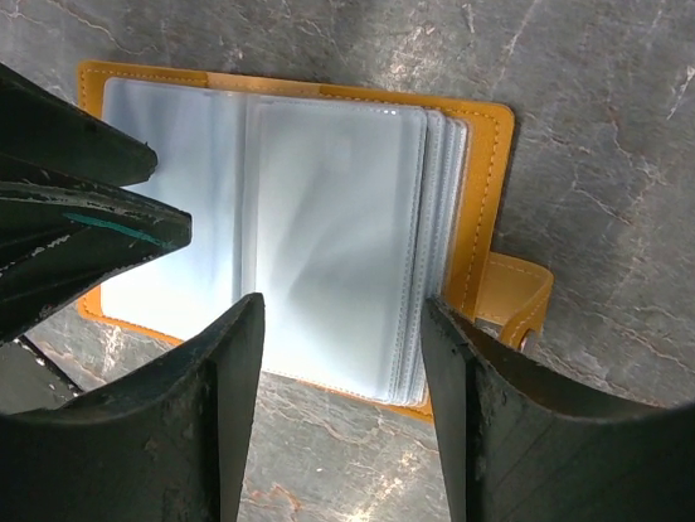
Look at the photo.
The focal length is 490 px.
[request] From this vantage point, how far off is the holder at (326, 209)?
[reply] 15.5 centimeters
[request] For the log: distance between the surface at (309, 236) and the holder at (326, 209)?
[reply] 1.1 centimeters
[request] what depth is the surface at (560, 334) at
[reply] 14.6 centimeters
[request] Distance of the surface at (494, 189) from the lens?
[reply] 13.9 centimeters
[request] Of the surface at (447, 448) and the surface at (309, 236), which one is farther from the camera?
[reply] The surface at (309, 236)
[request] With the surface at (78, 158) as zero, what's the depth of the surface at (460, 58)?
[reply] -2.2 centimeters
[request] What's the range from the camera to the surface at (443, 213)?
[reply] 14.4 centimeters
